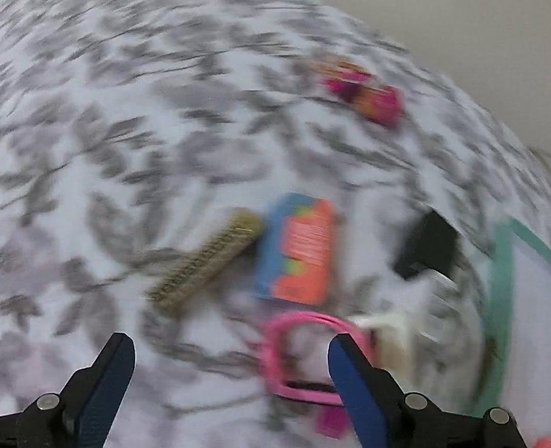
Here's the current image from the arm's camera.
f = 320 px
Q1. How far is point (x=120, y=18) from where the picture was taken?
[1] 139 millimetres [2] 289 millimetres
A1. 2

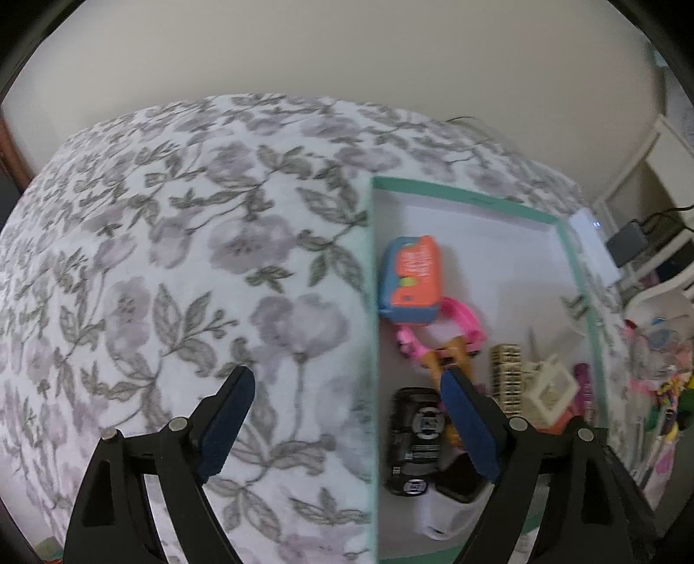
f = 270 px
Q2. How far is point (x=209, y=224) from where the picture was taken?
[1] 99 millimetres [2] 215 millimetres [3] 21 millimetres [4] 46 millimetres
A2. 2

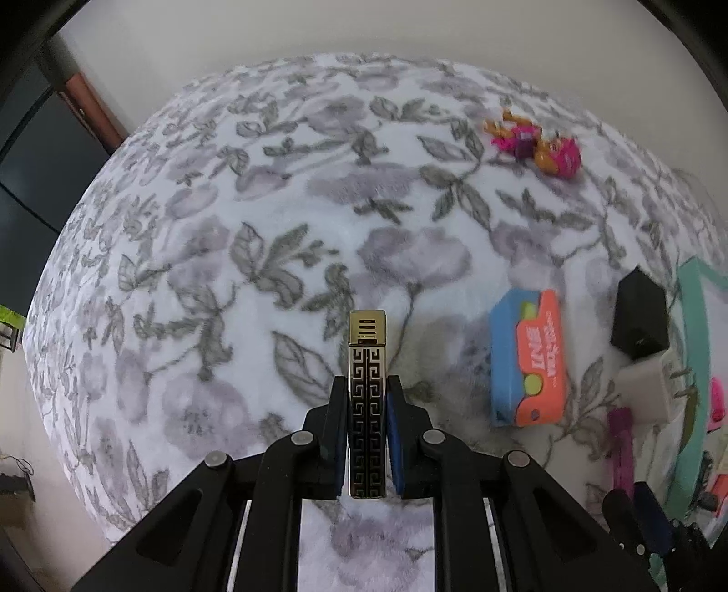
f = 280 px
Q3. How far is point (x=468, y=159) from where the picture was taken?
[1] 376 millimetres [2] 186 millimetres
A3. 2

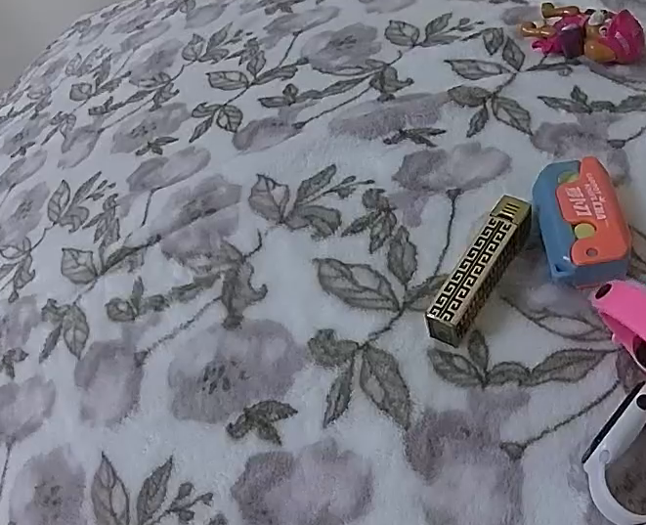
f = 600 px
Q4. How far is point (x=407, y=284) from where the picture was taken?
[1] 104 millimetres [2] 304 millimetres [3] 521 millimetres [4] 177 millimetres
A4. 2

